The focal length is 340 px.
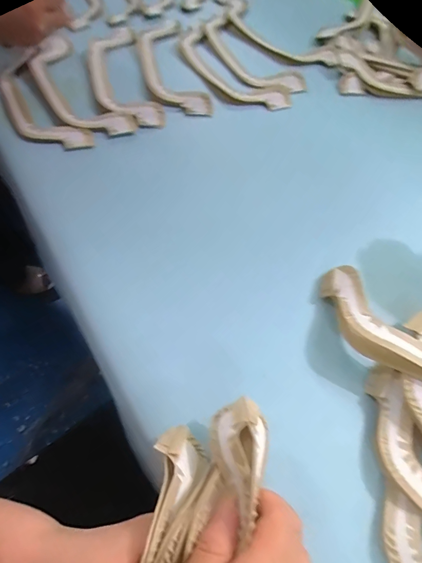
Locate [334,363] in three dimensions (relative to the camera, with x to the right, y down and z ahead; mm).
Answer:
(117, 77, 321)

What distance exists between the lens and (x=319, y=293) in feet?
1.148

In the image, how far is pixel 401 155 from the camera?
0.478 m

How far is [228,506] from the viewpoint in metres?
0.206

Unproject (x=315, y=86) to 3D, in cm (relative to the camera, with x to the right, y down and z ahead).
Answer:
(16.4, -30.6, 53.5)

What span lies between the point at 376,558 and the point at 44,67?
0.719 m

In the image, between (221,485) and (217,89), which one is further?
(217,89)

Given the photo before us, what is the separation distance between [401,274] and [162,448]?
29.7cm

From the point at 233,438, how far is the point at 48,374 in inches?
37.44

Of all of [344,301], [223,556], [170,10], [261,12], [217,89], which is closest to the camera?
[223,556]

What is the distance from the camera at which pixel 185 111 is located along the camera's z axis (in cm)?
49.5

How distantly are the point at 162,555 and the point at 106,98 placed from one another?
1.735 feet

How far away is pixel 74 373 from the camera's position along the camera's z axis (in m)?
1.055

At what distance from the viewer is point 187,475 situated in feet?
0.754

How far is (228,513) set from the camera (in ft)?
0.666

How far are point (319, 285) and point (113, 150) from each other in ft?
1.053

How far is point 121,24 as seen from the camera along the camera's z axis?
642 millimetres

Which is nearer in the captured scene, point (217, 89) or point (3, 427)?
point (217, 89)

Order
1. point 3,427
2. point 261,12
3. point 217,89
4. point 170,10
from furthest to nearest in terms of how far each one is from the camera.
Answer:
point 3,427 → point 261,12 → point 170,10 → point 217,89

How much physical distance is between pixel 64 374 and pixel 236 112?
91.8cm

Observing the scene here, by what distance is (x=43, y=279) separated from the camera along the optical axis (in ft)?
3.762

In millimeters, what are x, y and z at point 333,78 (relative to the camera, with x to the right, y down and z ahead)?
(196, -325, 546)

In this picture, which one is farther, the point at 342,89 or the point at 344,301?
the point at 342,89
